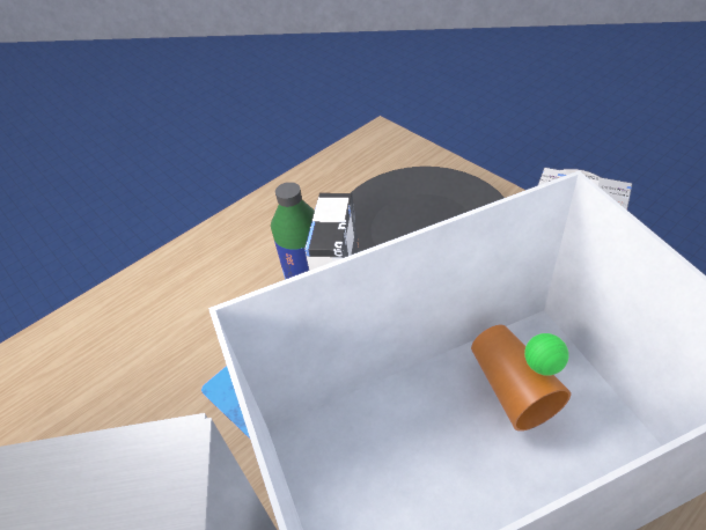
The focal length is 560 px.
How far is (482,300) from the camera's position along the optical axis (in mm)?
636

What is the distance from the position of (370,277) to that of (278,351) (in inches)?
4.63

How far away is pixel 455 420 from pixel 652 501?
0.210 metres

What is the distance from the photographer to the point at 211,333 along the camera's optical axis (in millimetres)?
742

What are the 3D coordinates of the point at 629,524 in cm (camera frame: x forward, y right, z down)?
(49.3, 24.6, 23.1)

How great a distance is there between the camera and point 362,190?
2.917 feet

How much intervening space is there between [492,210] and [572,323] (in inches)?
8.40

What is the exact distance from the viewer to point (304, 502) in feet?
1.885

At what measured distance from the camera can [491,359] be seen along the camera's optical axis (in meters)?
0.607

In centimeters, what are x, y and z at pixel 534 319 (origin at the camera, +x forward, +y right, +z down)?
(70.2, 22.8, 6.9)

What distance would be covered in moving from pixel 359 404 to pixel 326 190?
400 millimetres

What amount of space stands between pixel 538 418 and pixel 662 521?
0.474 ft

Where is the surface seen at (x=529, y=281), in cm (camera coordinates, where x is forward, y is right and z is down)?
(65.1, 20.6, 2.0)

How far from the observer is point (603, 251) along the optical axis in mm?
558

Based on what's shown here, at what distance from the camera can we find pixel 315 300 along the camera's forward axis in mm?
521

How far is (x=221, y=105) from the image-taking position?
2.802 meters

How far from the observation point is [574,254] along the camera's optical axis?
0.605m
